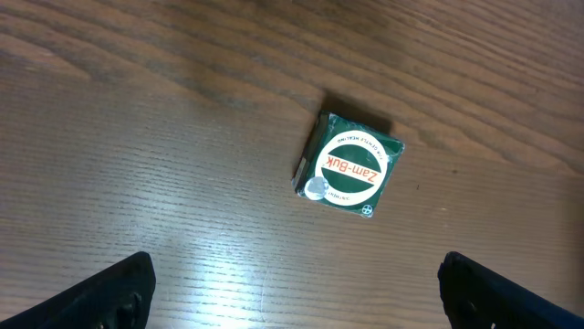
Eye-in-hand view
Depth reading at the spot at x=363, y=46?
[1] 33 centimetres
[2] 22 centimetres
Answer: [2] 22 centimetres
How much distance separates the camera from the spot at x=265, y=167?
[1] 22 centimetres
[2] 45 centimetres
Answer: [1] 22 centimetres
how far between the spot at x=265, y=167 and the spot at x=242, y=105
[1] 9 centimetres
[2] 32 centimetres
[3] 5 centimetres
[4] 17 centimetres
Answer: [3] 5 centimetres
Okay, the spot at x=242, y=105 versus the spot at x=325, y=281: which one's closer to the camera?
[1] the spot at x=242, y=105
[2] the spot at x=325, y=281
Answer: [1] the spot at x=242, y=105
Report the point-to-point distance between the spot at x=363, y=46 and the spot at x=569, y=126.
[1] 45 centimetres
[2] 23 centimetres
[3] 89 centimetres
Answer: [2] 23 centimetres
